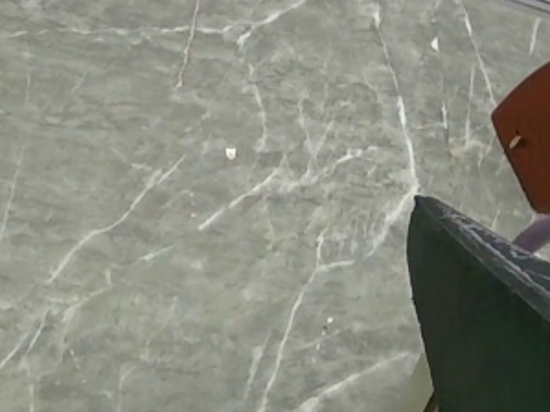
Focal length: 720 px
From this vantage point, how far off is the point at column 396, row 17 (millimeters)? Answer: 662 mm
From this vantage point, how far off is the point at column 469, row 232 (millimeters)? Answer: 122 mm
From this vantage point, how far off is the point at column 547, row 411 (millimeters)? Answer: 90 mm
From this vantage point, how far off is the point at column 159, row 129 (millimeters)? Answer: 506 mm
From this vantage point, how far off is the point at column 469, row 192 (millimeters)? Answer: 578 mm
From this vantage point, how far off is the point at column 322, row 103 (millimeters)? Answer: 573 mm
